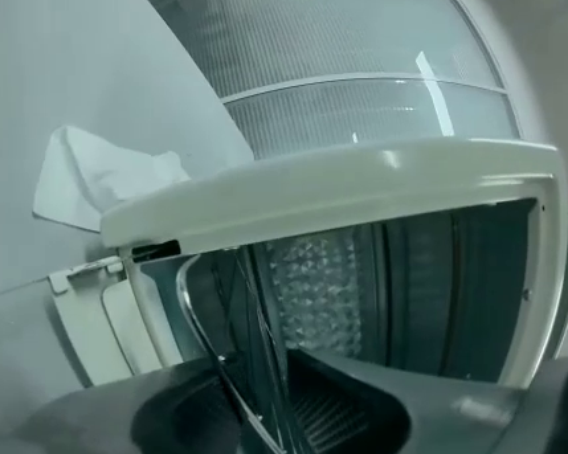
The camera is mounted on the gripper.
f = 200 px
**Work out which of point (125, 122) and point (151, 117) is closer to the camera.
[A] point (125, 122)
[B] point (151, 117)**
A

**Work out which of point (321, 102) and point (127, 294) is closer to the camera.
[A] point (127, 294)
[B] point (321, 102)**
A

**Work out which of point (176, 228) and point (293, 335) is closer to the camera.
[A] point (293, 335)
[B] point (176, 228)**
B

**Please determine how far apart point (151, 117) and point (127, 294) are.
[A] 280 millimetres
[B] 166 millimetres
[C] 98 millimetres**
B

